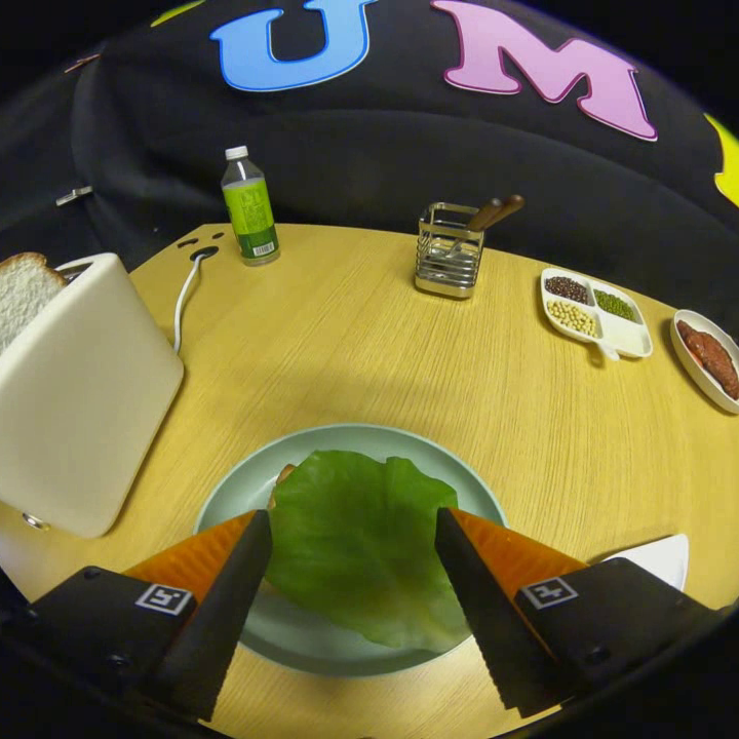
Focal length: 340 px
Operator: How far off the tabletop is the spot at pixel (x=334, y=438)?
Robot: Its height is 3.0 centimetres.
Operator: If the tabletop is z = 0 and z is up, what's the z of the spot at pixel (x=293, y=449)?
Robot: Its height is 3.0 centimetres.
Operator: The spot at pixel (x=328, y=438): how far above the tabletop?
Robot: Its height is 3.1 centimetres.
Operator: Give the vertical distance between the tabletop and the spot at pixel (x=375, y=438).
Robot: It's 2.8 centimetres up.
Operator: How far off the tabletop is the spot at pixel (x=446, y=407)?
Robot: Its height is 0.0 centimetres.
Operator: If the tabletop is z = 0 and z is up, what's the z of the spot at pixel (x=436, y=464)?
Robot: It's 2.2 centimetres up.
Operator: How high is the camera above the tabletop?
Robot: It's 23.7 centimetres up.
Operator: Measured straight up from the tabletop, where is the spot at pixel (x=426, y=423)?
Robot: It's 0.0 centimetres up.
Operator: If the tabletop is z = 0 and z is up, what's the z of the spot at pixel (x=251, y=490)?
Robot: Its height is 1.8 centimetres.
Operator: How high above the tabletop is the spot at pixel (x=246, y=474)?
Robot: Its height is 2.9 centimetres.
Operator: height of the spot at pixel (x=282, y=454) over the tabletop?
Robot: Its height is 2.9 centimetres.
